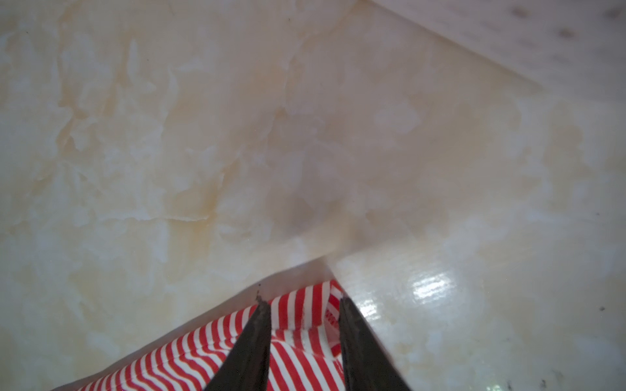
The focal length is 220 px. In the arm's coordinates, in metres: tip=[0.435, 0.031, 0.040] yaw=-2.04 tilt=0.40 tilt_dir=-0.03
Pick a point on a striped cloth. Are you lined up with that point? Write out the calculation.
Striped cloth: pixel (183, 364)
Spot straight below the gripper: (311, 279)
Error right in the picture ≈ -0.080 m
Error up in the picture ≈ -0.059 m
Picture right, in the arm's axes = (cos(yaw), sin(yaw)) = (cos(-2.04), sin(-2.04)) = (-0.452, -0.892)
Picture up, in the arm's axes = (-sin(yaw), cos(yaw)) = (0.892, -0.452)
Move = error right × picture right + error up × picture up = -0.080 × (-0.452, -0.892) + (-0.059) × (0.892, -0.452) = (-0.016, 0.098) m
Target = tip + move = (0.435, 0.031) + (-0.016, 0.098) = (0.419, 0.129) m
Distance to move = √((-0.016)² + 0.098²) = 0.099 m
Lined up (within 0.02 m)? 0.099 ≥ 0.02, so no
